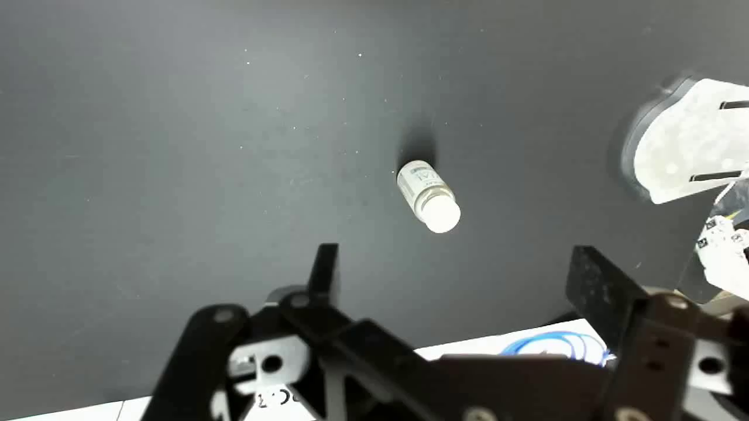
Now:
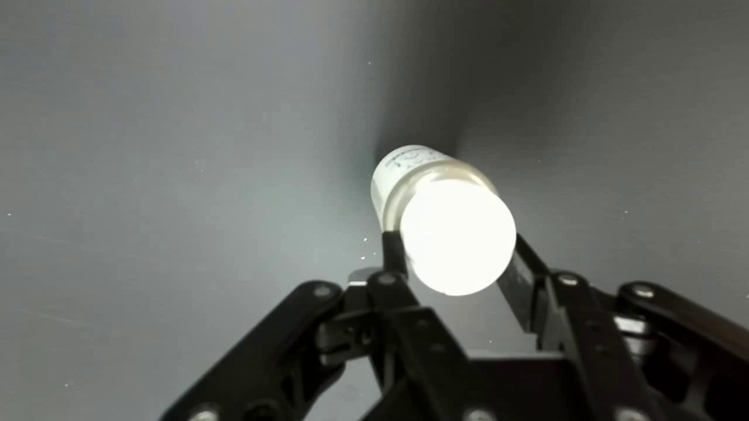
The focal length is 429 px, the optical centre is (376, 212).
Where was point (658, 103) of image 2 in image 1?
out of view
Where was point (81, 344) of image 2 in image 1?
[85, 170]
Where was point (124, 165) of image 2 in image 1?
[63, 35]
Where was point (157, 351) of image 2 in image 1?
[137, 161]
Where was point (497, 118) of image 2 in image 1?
out of view
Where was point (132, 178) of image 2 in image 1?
[73, 43]
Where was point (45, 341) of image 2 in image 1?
[60, 174]
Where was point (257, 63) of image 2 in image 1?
out of view
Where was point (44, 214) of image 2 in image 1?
[22, 85]
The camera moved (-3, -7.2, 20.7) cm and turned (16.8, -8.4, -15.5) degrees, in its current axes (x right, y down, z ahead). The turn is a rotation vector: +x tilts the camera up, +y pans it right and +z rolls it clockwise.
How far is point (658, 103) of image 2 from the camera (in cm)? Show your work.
Same point in image 1: out of view, so can't triangulate
Depth ≈ 26.5 cm
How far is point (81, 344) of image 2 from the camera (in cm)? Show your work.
Same point in image 1: (85, 170)
Lens distortion: small
Corrected for the turn = (85, 170) rotated by (-16.8, 8.4, 15.5) degrees = (174, 232)
Shift in y = 232 - 344 = -112 px
Pixels from centre = 232 - 212 = 20 px
Depth = (focal length * move down - pixels from centre * move ahead) / shift = (429 * (-7.2) - 20 * 20.7) / (-112) = (-3088.8 - 414) / (-112) = -3502.8 / (-112) = 31.3 cm
